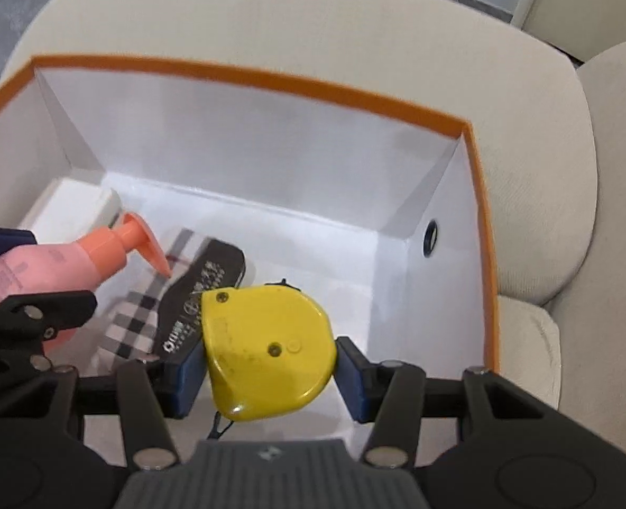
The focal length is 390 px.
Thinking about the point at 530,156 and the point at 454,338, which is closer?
the point at 454,338

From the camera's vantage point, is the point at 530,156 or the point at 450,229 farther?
the point at 530,156

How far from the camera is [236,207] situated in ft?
0.90

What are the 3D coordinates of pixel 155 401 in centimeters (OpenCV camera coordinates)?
(-3.2, 3.1, 7.4)

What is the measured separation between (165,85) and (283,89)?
0.07 m

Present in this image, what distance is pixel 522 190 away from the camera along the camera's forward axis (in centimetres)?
27.9

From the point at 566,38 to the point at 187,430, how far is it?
6.318ft

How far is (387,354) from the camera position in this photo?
233 millimetres

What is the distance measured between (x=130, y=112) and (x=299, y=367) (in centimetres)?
19.8

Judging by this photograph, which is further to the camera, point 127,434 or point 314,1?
point 314,1

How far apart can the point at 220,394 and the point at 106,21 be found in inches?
13.43

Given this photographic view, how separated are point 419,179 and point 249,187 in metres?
0.11

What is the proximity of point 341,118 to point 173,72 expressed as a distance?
9.9cm

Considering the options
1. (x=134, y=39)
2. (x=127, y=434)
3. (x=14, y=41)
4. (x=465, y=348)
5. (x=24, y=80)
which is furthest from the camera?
(x=14, y=41)

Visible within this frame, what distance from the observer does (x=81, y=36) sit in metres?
0.27

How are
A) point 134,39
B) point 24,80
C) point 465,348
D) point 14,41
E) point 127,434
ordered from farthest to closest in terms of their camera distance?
point 14,41 → point 134,39 → point 24,80 → point 465,348 → point 127,434

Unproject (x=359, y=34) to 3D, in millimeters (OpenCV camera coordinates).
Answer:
(42, -181, 290)

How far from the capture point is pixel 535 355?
26.7cm

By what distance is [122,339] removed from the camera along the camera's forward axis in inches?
7.61

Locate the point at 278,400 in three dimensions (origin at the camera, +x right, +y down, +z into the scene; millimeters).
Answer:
(-10, 46, 120)

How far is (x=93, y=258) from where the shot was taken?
0.16 metres

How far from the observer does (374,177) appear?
240 millimetres

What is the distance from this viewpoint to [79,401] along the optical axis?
7.6 cm
